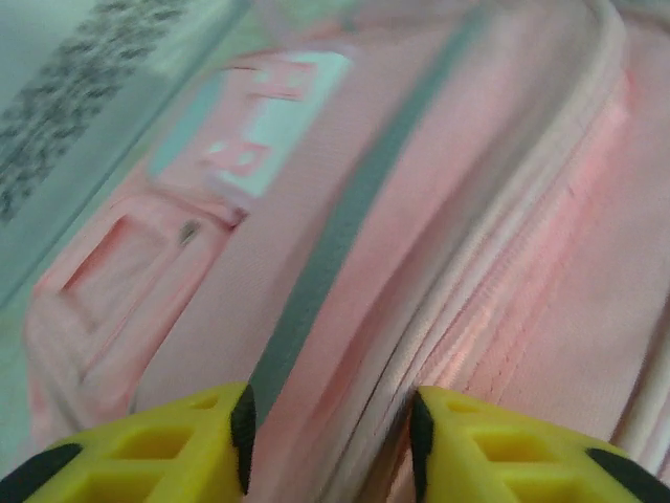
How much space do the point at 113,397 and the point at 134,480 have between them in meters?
0.17

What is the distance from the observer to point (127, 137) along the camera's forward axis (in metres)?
0.50

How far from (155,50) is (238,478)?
532 mm

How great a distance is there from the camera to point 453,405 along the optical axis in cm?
8.1

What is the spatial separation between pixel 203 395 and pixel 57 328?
21.6cm

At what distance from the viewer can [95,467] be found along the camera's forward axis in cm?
5.9

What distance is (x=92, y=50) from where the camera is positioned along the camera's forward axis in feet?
1.45

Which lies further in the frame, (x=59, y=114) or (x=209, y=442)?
(x=59, y=114)

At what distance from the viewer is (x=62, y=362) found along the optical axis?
0.758 feet

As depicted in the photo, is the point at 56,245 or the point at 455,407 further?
the point at 56,245

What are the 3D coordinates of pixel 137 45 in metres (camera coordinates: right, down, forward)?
(-0.220, -0.242, 0.471)

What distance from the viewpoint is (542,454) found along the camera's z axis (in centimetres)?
6.5

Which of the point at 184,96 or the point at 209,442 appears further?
the point at 184,96

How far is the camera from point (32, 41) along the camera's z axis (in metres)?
0.40

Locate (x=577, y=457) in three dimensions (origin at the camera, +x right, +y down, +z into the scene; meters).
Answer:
(0.038, 0.031, 0.062)

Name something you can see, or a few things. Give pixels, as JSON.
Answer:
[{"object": "bag", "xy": [345, 209]}]

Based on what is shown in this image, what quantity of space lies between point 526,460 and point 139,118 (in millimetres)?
549

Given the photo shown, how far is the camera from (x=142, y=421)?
0.07 meters
